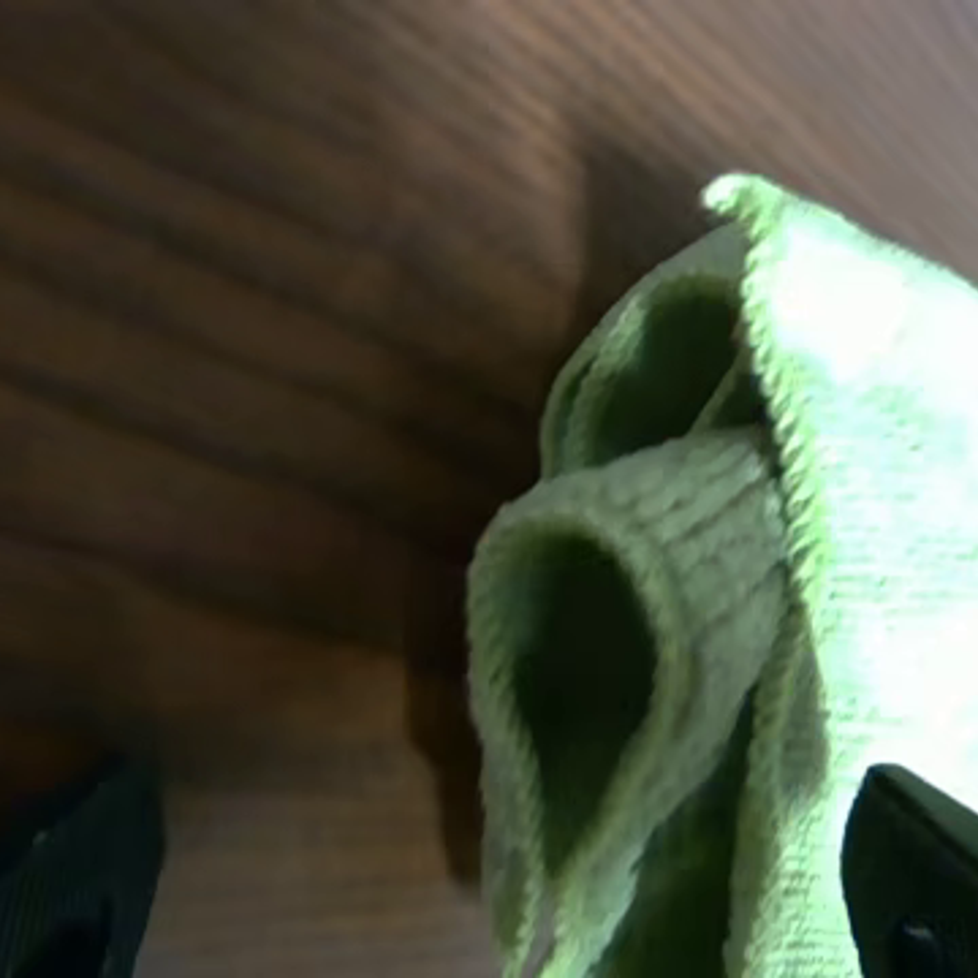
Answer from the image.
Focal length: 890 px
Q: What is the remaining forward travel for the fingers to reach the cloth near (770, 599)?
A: 10mm
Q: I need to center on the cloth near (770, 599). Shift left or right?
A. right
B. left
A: A. right
